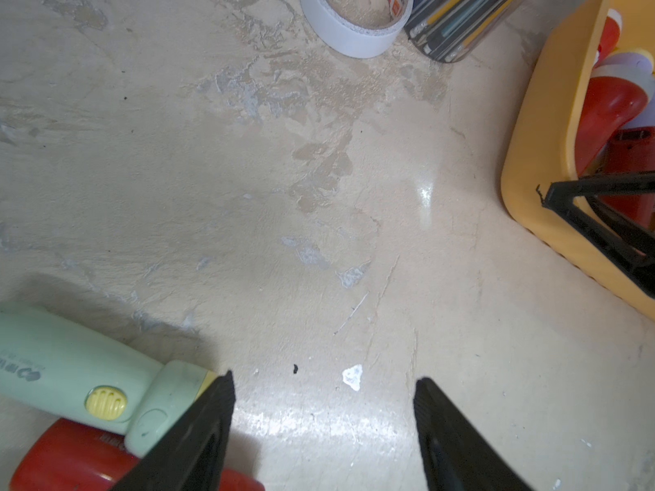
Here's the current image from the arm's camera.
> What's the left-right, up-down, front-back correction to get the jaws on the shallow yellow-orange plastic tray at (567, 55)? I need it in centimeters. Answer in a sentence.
Expressed in the hand's own frame, the displacement to the shallow yellow-orange plastic tray is 19.7cm to the right, 11.2cm up and 20.2cm forward.
